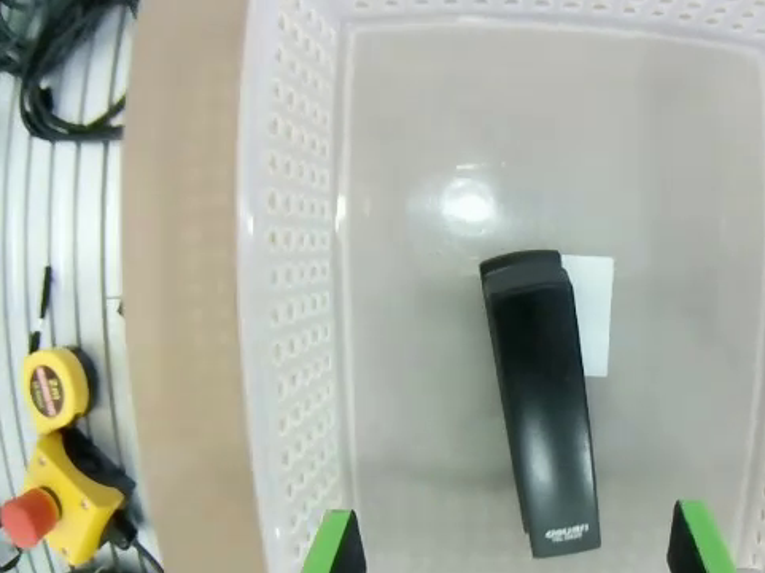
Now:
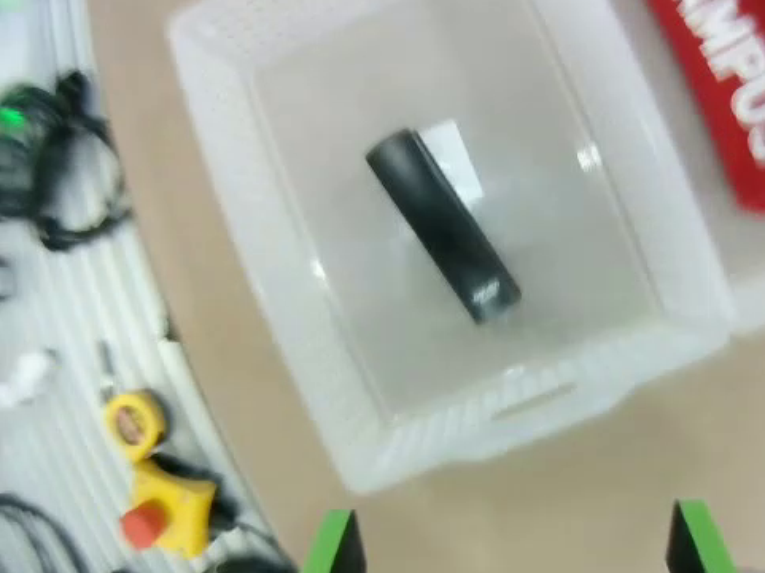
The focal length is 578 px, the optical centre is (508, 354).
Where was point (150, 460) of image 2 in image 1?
[57, 438]
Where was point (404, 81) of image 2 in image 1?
[569, 169]
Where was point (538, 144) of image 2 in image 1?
[701, 338]
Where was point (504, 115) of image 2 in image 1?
[678, 281]
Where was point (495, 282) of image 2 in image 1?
[583, 525]
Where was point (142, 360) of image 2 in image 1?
[85, 314]
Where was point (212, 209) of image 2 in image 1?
[226, 218]
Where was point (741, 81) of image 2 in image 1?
out of view
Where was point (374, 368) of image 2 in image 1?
[369, 527]
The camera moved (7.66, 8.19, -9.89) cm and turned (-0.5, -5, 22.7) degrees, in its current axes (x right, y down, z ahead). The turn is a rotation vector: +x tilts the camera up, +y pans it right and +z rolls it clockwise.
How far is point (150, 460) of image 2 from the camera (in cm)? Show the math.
Match in image 1: (57, 438)
Lens distortion: too large to triangulate
Depth ≈ 47.2 cm
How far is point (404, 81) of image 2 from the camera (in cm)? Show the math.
Match in image 1: (569, 169)
Lens distortion: too large to triangulate
Depth ≈ 32.5 cm
